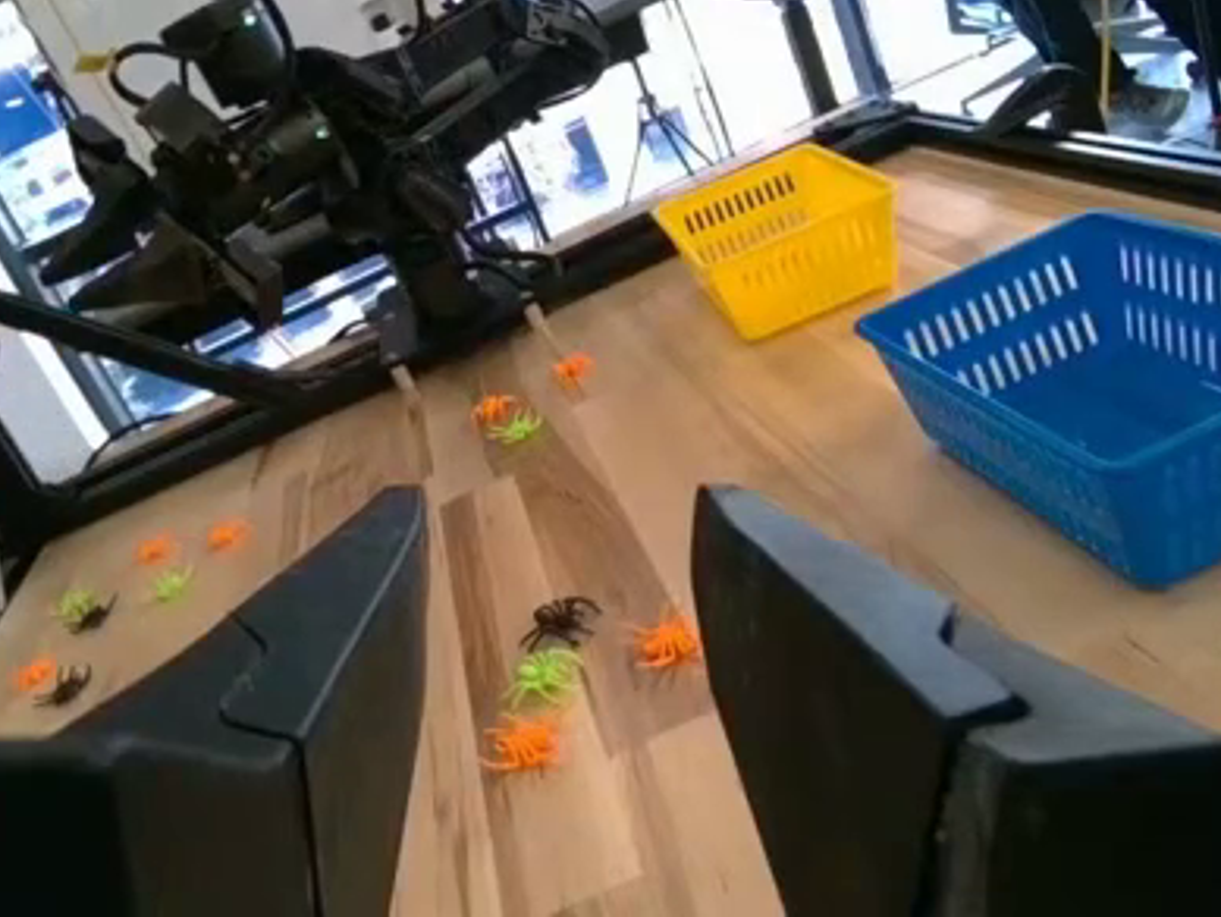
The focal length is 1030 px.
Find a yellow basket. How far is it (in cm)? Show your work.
Pixel: (823, 255)
Endpoints: (699, 278), (889, 195)
Size in pixels = sqrt((889 - 699)^2 + (278 - 195)^2) = 207 px
Actual size: about 10.7 cm
Depth = focal length * actual size / size in pixels = 1030 * 10.7 / 207 = 53.2 cm
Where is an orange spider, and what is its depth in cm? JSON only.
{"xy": [670, 645], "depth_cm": 37.6}
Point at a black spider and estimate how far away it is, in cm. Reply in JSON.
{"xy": [560, 617], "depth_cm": 42.2}
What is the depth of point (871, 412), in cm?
46.1
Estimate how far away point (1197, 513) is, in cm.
28.9
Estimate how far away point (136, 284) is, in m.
0.618
